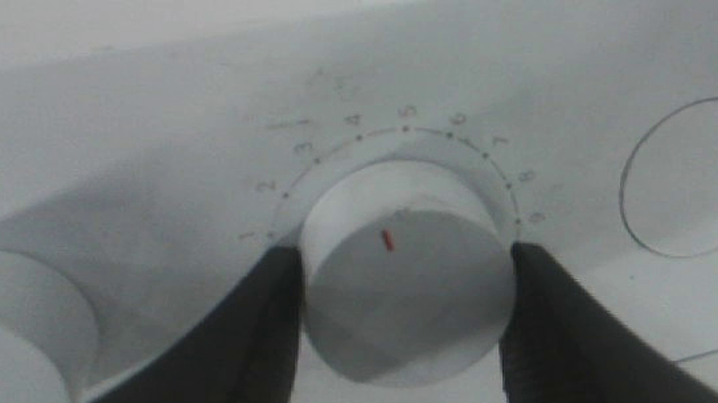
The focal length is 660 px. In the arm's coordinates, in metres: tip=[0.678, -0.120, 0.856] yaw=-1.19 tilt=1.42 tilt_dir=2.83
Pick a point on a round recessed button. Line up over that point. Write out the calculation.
Round recessed button: at (701, 177)
Going straight down, the gripper lands at: (396, 293)
Offset right in the picture ≈ -0.008 m, ignoring height (the point only appears right of the landing spot because of the viewpoint)
Offset up in the picture ≈ -0.004 m
Picture right, in the arm's axes = (cos(yaw), sin(yaw)) = (cos(-1.19), sin(-1.19)) = (0.372, -0.928)
Picture up, in the arm's axes = (-sin(yaw), cos(yaw)) = (0.928, 0.372)
Move = offset right * picture right + offset up * picture up = -0.008 * (0.372, -0.928) + (-0.004) * (0.928, 0.372) = (-0.007, 0.006) m
New position = tip + move = (0.678, -0.120) + (-0.007, 0.006) = (0.671, -0.114) m
Length of the move = sqrt((-0.007)^2 + 0.006^2) = 0.009 m
Lined up before moving (within 0.02 m)? 0.009 < 0.02, so yes
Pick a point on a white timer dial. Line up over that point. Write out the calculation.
White timer dial: at (403, 274)
Going straight down, the gripper lands at: (396, 293)
Offset right in the picture ≈ -0.001 m
Offset up in the picture ≈ 0.016 m
Picture right, in the arm's axes = (cos(yaw), sin(yaw)) = (cos(-1.19), sin(-1.19)) = (0.372, -0.928)
Picture up, in the arm's axes = (-sin(yaw), cos(yaw)) = (0.928, 0.372)
Move = offset right * picture right + offset up * picture up = -0.001 * (0.372, -0.928) + 0.016 * (0.928, 0.372) = (0.014, 0.007) m
New position = tip + move = (0.678, -0.120) + (0.014, 0.007) = (0.692, -0.113) m
Length of the move = sqrt(0.014^2 + 0.007^2) = 0.016 m
Lined up before moving (within 0.02 m)? 0.016 < 0.02, so yes
